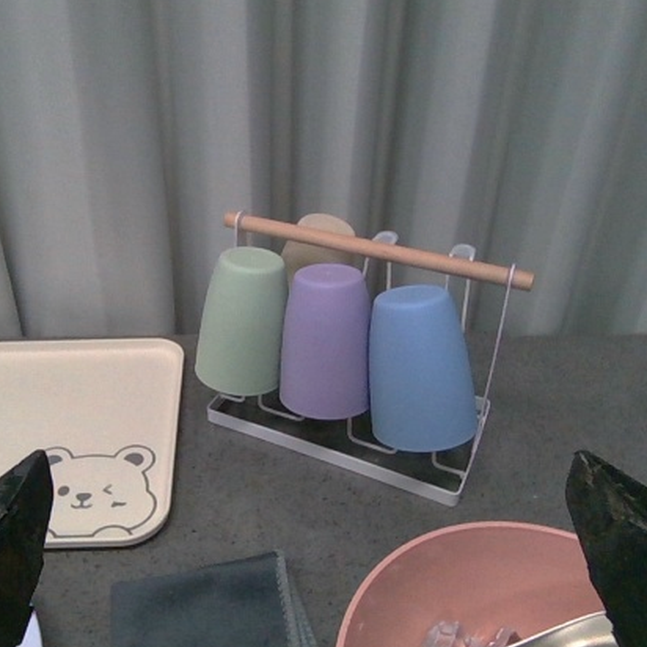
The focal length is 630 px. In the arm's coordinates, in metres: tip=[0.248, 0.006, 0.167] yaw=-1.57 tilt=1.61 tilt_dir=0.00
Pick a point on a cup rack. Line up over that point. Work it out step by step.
Cup rack: pixel (347, 445)
Where the gripper would land: below the image
Gap right in the image ≈ 0.069 m
Gap up in the image ≈ 0.347 m
Image right, in the arm's axes = (cos(yaw), sin(yaw)) = (cos(-1.57), sin(-1.57)) = (0.001, -1.000)
Image up, in the arm's axes = (-sin(yaw), cos(yaw)) = (1.000, 0.001)
Move = gap right · image right + gap up · image up = 0.069 · (0.001, -1.000) + 0.347 · (1.000, 0.001) = (0.347, -0.069) m
Goal = tip + move = (0.248, 0.006) + (0.347, -0.069) = (0.595, -0.063) m
Distance to move = √(0.347² + (-0.069)²) = 0.354 m
Lined up before moving (within 0.02 m)? 0.354 ≥ 0.02, so no
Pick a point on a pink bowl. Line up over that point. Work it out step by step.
Pink bowl: pixel (487, 577)
Where the gripper would land: below the image
Gap right in the image ≈ 0.121 m
Gap up in the image ≈ 0.167 m
Image right, in the arm's axes = (cos(yaw), sin(yaw)) = (cos(-1.57), sin(-1.57)) = (0.001, -1.000)
Image up, in the arm's axes = (-sin(yaw), cos(yaw)) = (1.000, 0.001)
Move = gap right · image right + gap up · image up = 0.121 · (0.001, -1.000) + 0.167 · (1.000, 0.001) = (0.167, -0.121) m
Goal = tip + move = (0.248, 0.006) + (0.167, -0.121) = (0.415, -0.115) m
Distance to move = √(0.167² + (-0.121)²) = 0.206 m
Lined up before moving (within 0.02 m)? 0.206 ≥ 0.02, so no
